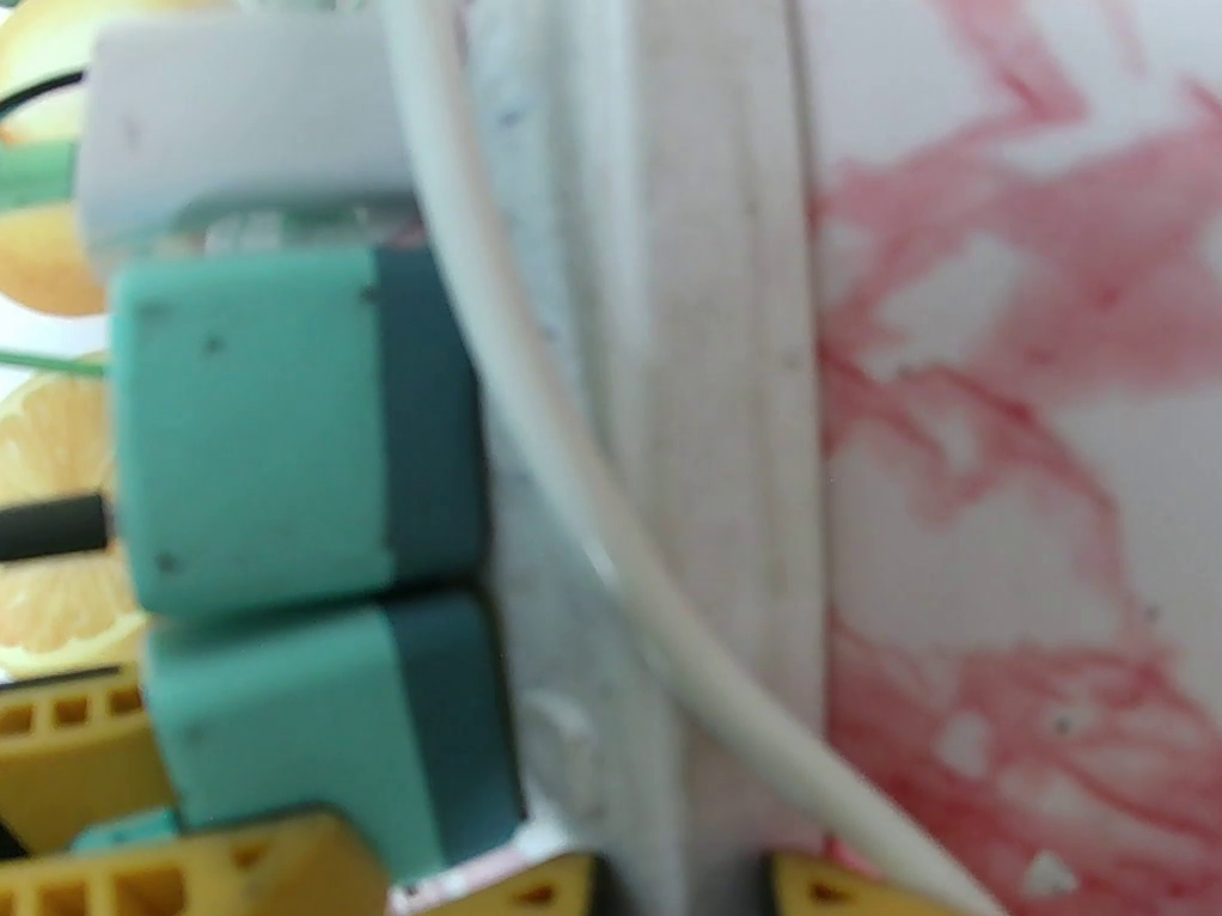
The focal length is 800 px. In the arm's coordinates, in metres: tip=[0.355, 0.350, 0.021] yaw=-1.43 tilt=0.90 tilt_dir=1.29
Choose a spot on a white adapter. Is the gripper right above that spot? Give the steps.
White adapter: pixel (234, 126)
Spot straight below the gripper: (707, 897)
Offset right in the image ≈ -0.038 m
Offset up in the image ≈ 0.096 m
Image right, in the arm's axes = (cos(yaw), sin(yaw)) = (cos(-1.43), sin(-1.43)) = (0.140, -0.990)
Image up, in the arm's axes = (-sin(yaw), cos(yaw)) = (0.990, 0.140)
Move = offset right · image right + offset up · image up = -0.038 · (0.140, -0.990) + 0.096 · (0.990, 0.140) = (0.090, 0.051) m
New position = tip + move = (0.355, 0.350) + (0.090, 0.051) = (0.445, 0.401) m
Length of the move = √(0.090² + 0.051²) = 0.103 m
Lined up (within 0.02 m)? 0.103 ≥ 0.02, so no
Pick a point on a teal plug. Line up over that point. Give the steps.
Teal plug: pixel (325, 725)
Spot straight below the gripper: (707, 897)
Offset right in the image ≈ -0.026 m
Offset up in the image ≈ 0.024 m
Image right, in the arm's axes = (cos(yaw), sin(yaw)) = (cos(-1.43), sin(-1.43)) = (0.140, -0.990)
Image up, in the arm's axes = (-sin(yaw), cos(yaw)) = (0.990, 0.140)
Move = offset right · image right + offset up · image up = -0.026 · (0.140, -0.990) + 0.024 · (0.990, 0.140) = (0.020, 0.029) m
New position = tip + move = (0.355, 0.350) + (0.020, 0.029) = (0.375, 0.379) m
Length of the move = √(0.020² + 0.029²) = 0.035 m
Lined up before moving (within 0.02 m)? 0.035 ≥ 0.02, so no
